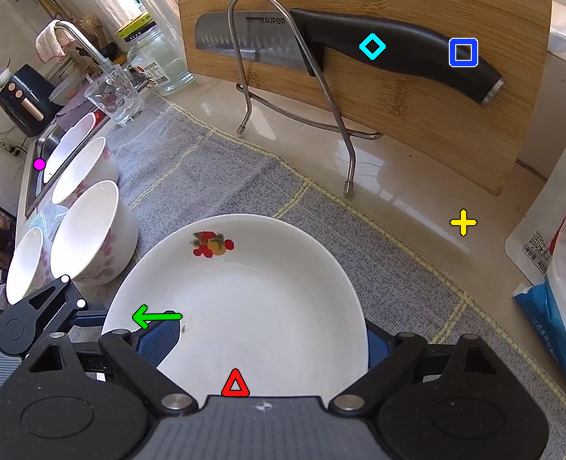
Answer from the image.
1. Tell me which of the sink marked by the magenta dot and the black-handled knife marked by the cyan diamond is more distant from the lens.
The sink.
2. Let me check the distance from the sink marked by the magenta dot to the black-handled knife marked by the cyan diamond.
98.4 centimetres.
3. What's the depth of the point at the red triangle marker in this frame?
13.6 centimetres.
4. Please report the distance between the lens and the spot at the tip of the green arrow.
15.4 centimetres.
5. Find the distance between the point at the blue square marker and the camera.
8.9 centimetres.
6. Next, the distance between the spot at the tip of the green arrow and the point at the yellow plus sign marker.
22.8 centimetres.
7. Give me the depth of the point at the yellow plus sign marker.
18.0 centimetres.
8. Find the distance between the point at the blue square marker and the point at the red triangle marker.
19.3 centimetres.
